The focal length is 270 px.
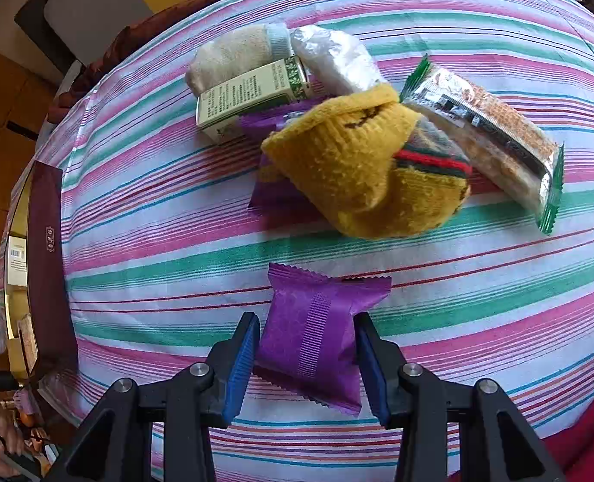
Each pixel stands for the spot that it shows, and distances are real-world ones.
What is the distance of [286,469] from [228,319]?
0.103 meters

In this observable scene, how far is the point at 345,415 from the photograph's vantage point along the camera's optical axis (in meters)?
0.115

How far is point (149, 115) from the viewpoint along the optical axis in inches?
8.29

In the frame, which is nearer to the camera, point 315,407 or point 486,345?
point 486,345

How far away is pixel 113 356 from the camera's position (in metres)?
0.172

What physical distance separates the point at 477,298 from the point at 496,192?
5.9 centimetres

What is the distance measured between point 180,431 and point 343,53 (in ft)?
0.577

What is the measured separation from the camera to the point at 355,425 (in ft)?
0.370

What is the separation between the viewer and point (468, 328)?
10.6 cm

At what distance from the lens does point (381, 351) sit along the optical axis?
0.279 feet

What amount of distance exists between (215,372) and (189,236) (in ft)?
0.360

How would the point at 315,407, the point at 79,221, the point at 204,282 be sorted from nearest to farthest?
the point at 315,407
the point at 204,282
the point at 79,221

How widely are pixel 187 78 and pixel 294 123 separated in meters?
0.123

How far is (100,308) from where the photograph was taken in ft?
0.607

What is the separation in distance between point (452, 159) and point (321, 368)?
0.092 metres

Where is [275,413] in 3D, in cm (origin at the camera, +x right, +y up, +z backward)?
(-1.3, -9.7, -12.6)

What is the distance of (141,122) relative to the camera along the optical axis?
21.3cm

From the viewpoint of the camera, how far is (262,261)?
0.147 meters

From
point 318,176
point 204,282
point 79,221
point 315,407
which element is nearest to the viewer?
point 318,176

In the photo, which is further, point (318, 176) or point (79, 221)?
point (79, 221)

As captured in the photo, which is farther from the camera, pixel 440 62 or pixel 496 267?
pixel 440 62

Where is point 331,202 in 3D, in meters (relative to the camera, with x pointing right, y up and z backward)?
(0.013, 0.015, -0.099)

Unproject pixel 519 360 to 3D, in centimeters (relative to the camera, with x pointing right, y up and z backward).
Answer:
(11.7, -6.2, -9.1)
